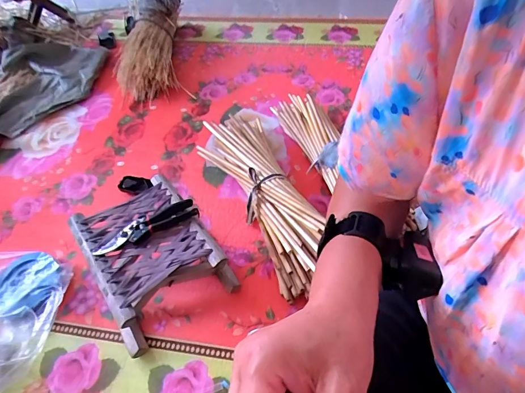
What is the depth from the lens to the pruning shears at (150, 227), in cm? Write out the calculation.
Edge pixels: (92, 253), (195, 205)
Actual size across the line of sight ≈ 22.8 cm
Size in the image = √((195 − 92)² + (253 − 205)²) = 114 px
Focal length ≈ 360 px
Depth = focal length × actual size ÷ size in the image = 360 × 22.8 ÷ 114 = 72.0 cm
